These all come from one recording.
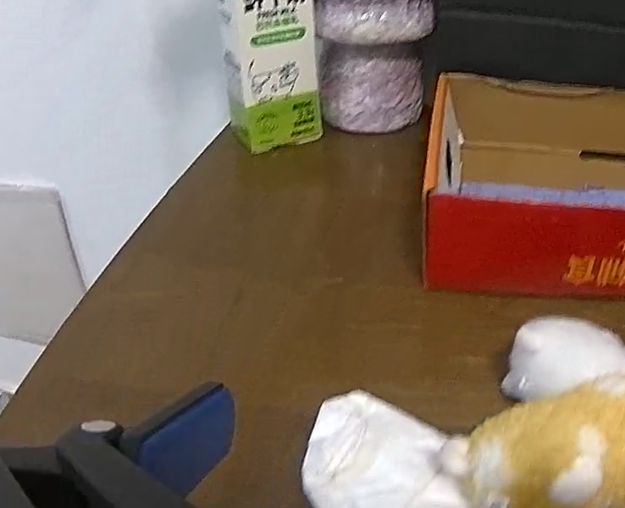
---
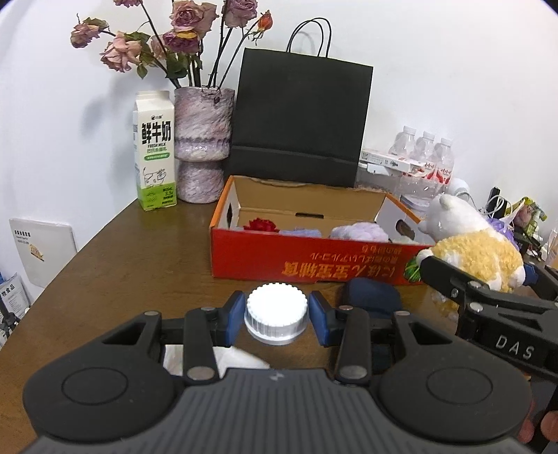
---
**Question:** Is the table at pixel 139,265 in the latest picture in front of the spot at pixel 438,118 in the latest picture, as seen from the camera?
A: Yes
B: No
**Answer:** A: Yes

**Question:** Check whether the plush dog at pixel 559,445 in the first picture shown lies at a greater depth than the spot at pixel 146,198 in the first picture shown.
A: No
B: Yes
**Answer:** A: No

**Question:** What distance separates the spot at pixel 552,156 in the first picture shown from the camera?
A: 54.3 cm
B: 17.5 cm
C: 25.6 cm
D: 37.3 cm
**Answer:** A: 54.3 cm

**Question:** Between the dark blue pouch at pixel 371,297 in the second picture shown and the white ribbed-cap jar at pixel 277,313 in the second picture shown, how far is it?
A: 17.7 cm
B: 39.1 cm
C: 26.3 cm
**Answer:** A: 17.7 cm

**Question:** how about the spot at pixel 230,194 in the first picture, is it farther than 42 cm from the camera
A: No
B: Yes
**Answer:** B: Yes

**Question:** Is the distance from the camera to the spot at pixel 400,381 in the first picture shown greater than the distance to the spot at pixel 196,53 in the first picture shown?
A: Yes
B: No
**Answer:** B: No

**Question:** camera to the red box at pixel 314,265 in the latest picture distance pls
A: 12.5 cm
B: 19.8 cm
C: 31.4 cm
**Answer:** C: 31.4 cm

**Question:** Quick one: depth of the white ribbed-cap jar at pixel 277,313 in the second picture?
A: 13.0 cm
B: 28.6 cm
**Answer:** A: 13.0 cm

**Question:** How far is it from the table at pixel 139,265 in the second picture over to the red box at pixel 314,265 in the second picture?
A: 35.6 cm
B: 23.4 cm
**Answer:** B: 23.4 cm

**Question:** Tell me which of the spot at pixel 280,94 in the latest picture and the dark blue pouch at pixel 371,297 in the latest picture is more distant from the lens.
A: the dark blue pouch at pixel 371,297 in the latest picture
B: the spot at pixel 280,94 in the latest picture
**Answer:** B: the spot at pixel 280,94 in the latest picture

